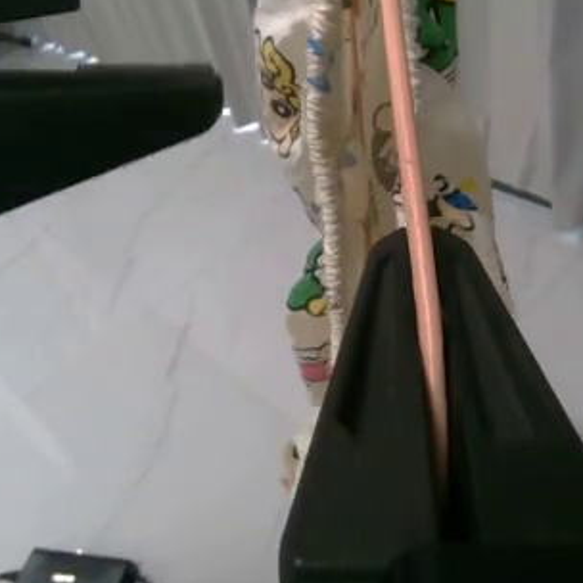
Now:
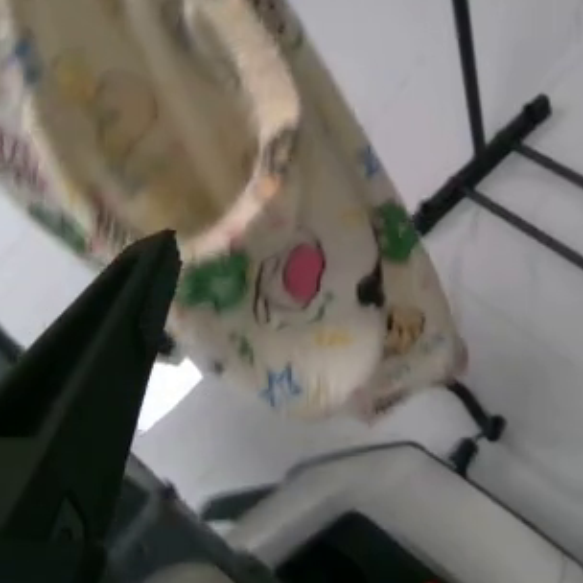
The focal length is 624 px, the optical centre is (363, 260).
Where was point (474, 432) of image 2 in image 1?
out of view
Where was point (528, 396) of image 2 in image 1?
out of view
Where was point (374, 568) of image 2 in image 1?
out of view
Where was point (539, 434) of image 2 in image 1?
out of view
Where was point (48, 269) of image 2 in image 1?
out of view
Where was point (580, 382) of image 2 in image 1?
out of view
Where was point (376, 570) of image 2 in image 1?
out of view
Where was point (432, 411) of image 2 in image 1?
out of view
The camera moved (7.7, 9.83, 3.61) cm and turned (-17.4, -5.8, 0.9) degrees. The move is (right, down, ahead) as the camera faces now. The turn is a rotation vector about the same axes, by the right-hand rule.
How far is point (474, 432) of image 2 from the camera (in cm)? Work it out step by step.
Same point in image 1: out of view, so can't triangulate
Depth by eye ~ 99.3 cm
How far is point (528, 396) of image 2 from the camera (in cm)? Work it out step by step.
Same point in image 1: out of view, so can't triangulate
Depth by eye ~ 101.3 cm
